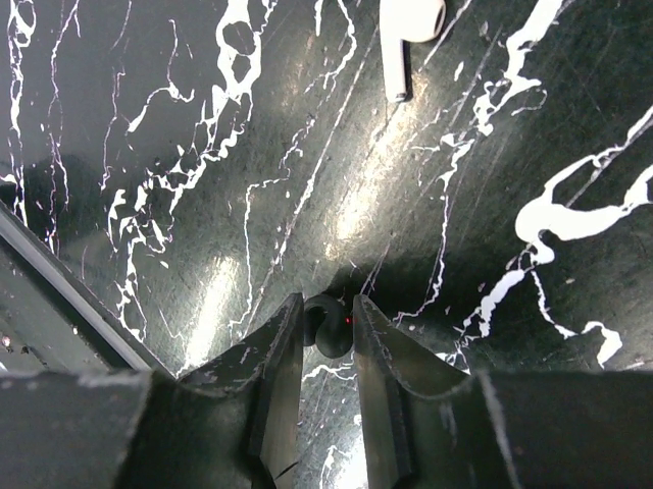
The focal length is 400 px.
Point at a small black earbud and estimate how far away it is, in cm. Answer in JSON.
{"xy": [333, 326], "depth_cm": 15.0}
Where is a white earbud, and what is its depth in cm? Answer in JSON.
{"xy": [408, 25], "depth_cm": 11.1}
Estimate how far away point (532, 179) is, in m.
0.113
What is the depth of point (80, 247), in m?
0.248
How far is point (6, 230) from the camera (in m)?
0.300
